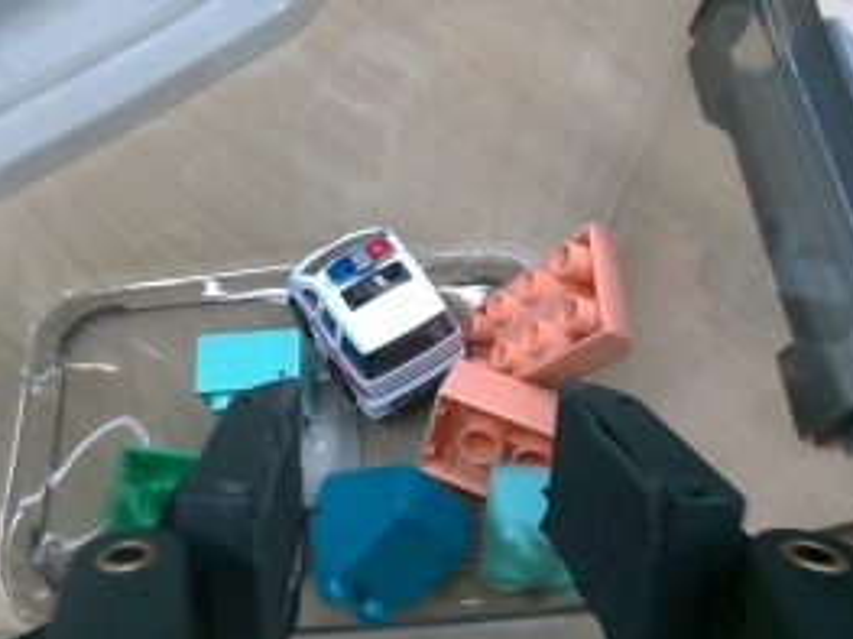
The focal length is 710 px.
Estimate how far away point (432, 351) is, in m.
0.214
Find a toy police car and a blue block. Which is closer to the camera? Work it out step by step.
Toy police car: at (377, 319), depth ≈ 20.5 cm
Blue block: at (390, 520), depth ≈ 18.3 cm
Depths: 18.3 < 20.5
Answer: blue block
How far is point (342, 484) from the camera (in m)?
0.199
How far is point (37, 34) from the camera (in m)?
0.310
